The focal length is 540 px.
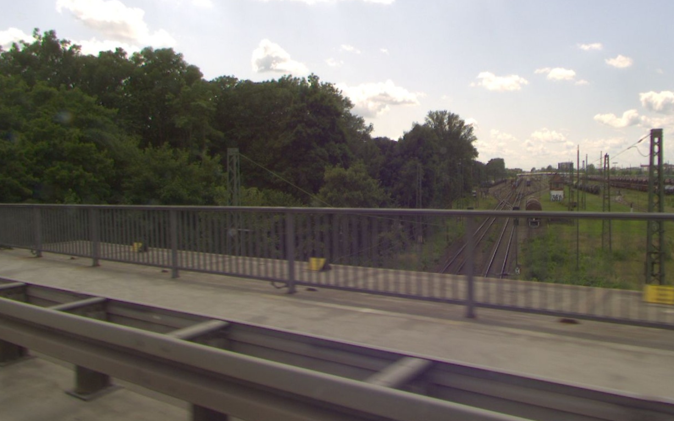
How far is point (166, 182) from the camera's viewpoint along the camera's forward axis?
45.7m

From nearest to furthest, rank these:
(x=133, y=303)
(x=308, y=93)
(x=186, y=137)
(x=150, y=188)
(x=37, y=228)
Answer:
(x=133, y=303) → (x=37, y=228) → (x=150, y=188) → (x=186, y=137) → (x=308, y=93)

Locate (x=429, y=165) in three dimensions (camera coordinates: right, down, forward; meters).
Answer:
(13.27, -6.18, 76.52)

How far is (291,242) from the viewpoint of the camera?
647 cm

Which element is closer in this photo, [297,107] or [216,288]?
[216,288]

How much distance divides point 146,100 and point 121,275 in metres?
55.9

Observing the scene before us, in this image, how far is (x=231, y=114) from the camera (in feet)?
231

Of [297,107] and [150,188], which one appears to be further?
[297,107]

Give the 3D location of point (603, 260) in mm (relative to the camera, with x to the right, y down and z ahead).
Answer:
(26368, 4802, 50858)

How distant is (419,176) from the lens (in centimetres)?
7343

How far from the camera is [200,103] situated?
56.4 m

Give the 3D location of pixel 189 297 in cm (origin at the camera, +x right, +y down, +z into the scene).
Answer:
(-175, 99, 677)

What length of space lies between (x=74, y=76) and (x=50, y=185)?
73.9 feet

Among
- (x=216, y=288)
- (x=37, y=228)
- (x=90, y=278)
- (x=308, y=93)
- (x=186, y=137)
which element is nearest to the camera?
(x=216, y=288)

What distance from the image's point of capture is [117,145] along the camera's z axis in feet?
157

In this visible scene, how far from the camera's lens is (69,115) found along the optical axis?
45.0 metres

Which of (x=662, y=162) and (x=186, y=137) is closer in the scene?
(x=662, y=162)

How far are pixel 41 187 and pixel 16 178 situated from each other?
5770 mm

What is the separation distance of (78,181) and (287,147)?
29593 millimetres

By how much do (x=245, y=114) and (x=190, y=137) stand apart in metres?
9.13

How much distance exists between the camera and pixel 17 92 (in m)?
42.9

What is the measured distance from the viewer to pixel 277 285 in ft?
23.3

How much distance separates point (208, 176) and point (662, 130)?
3920cm
